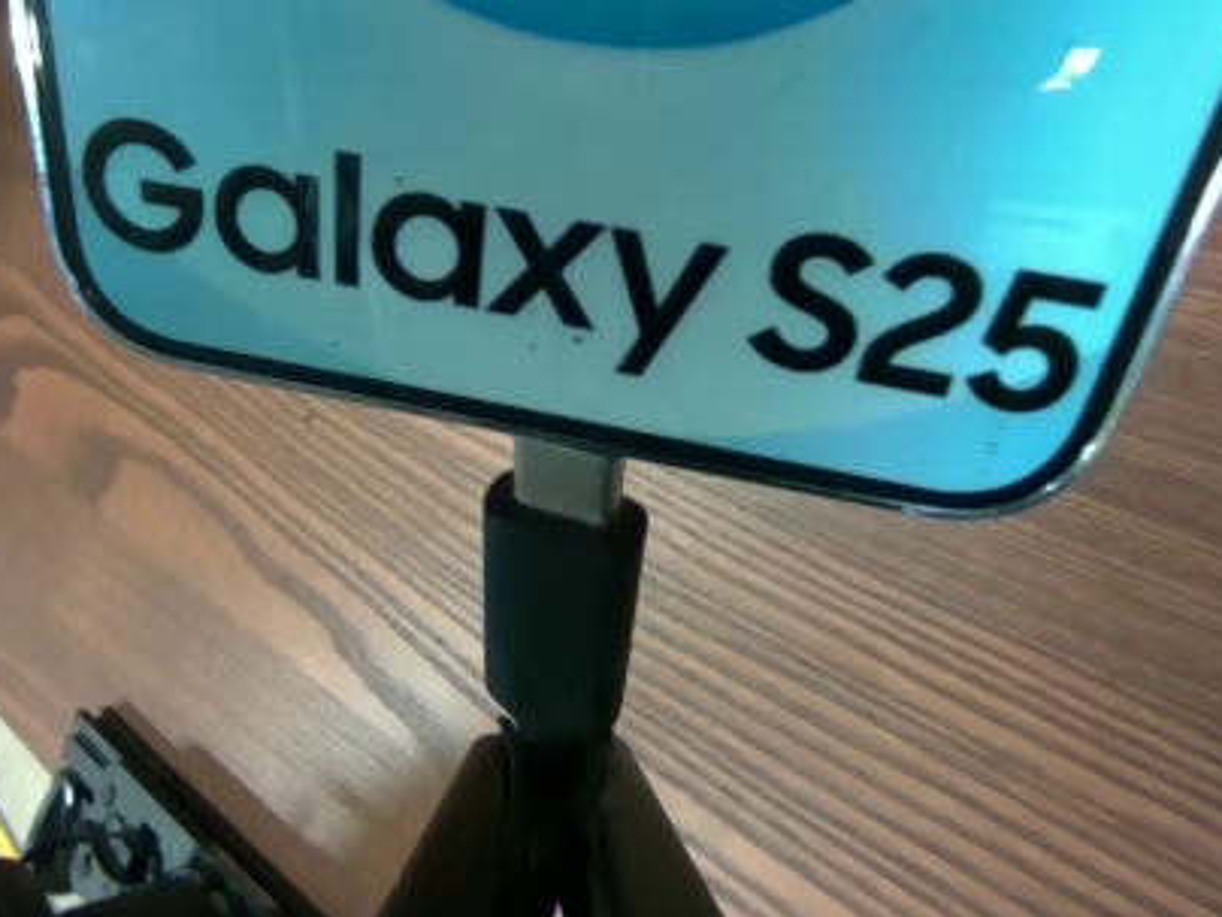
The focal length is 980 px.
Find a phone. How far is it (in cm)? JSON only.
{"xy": [694, 170], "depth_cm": 5.7}
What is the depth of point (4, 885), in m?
0.341
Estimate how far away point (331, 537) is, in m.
0.444
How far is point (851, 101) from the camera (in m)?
0.053
